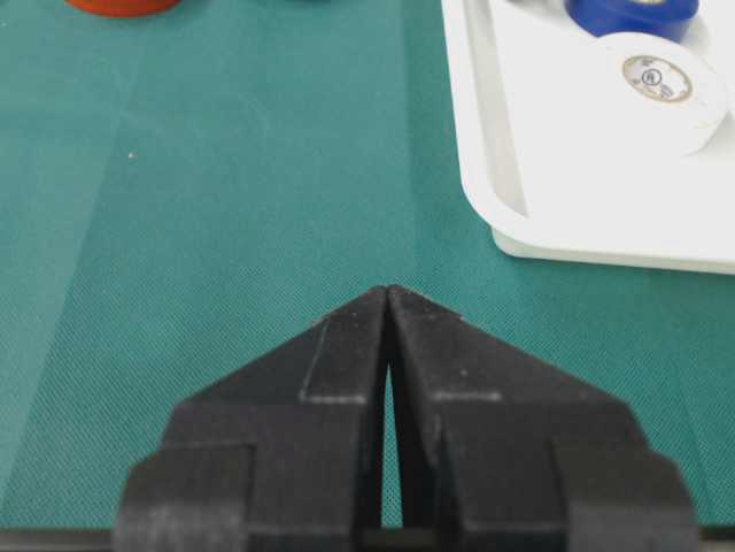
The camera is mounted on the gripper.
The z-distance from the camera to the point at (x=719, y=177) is 36.2 centimetres.
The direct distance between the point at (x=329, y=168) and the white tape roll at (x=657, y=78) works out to 17.6 centimetres.
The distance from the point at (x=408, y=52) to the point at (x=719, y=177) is 16.8 centimetres.
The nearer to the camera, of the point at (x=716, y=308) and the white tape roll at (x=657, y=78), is the point at (x=716, y=308).
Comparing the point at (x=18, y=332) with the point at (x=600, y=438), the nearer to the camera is the point at (x=600, y=438).
